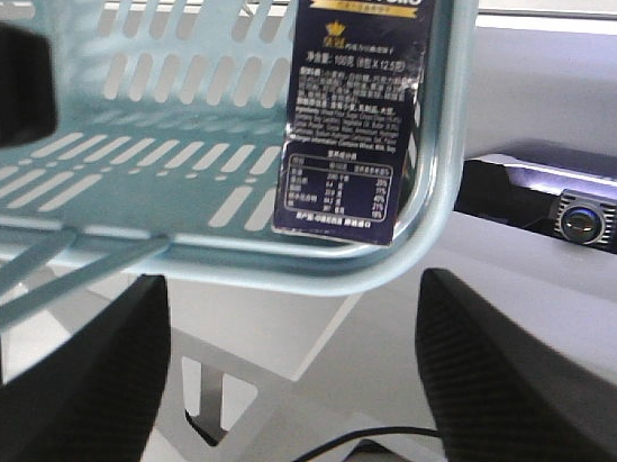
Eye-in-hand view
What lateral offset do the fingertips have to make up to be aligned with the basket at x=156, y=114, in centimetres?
Should be 8.4cm to the left.
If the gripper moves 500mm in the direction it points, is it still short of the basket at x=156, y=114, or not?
No
